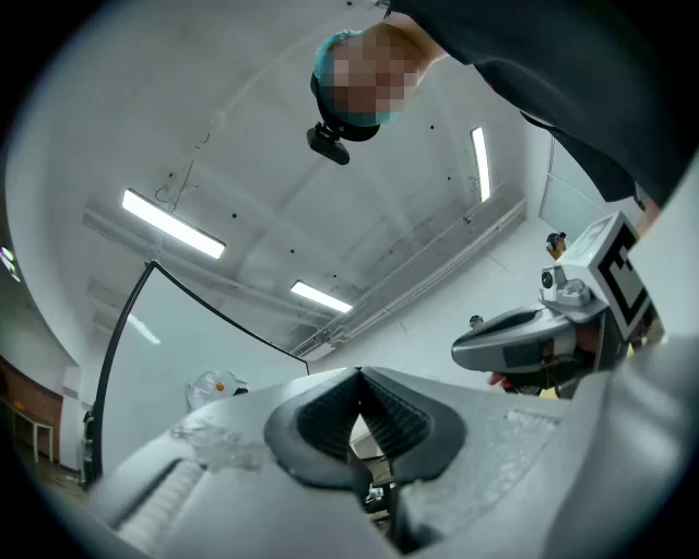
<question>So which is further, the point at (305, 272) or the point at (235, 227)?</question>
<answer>point at (305, 272)</answer>
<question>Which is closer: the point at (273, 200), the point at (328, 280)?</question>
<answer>point at (273, 200)</answer>
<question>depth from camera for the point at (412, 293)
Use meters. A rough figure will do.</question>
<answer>3.4</answer>
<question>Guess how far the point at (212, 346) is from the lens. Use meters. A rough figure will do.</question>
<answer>0.5</answer>
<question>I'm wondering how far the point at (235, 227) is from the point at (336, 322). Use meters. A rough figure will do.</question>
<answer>2.8</answer>
